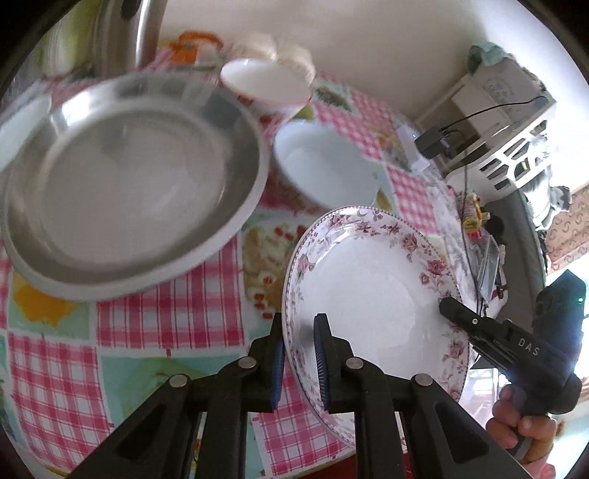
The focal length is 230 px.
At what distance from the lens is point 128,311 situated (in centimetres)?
13.1

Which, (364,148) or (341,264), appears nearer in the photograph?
(341,264)

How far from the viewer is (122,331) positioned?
124 mm

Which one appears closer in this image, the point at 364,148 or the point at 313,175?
the point at 313,175

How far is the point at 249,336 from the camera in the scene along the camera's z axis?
166mm

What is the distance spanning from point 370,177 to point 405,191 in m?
0.162

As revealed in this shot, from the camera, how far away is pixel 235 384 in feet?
0.214

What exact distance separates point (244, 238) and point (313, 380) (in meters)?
0.128

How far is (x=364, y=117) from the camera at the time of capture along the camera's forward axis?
0.388 meters

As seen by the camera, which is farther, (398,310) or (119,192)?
(398,310)

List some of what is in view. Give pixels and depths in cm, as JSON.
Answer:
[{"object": "steel basin", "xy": [129, 177], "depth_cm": 13.7}, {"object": "plain white bowl", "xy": [324, 162], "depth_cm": 23.0}, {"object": "floral plate", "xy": [372, 294], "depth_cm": 16.7}, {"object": "checked tablecloth", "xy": [165, 324], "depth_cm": 14.2}]

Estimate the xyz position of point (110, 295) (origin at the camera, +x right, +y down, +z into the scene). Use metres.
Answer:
(-0.092, 0.018, 0.082)

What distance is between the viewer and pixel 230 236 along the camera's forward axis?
125 mm

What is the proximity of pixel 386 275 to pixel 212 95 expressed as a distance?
0.780 feet

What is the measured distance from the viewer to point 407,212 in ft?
1.039

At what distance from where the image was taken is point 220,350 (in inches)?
6.03

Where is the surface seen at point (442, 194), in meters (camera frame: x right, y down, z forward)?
(0.322, -0.145, 0.416)

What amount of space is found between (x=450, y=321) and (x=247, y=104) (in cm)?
28.3
